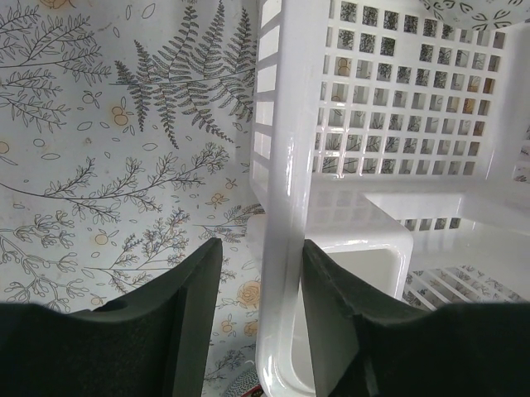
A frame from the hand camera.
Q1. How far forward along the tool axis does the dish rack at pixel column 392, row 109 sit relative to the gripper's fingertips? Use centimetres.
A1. 16.2 centimetres

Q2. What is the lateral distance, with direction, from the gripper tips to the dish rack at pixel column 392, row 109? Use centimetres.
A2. 11.4 centimetres to the right

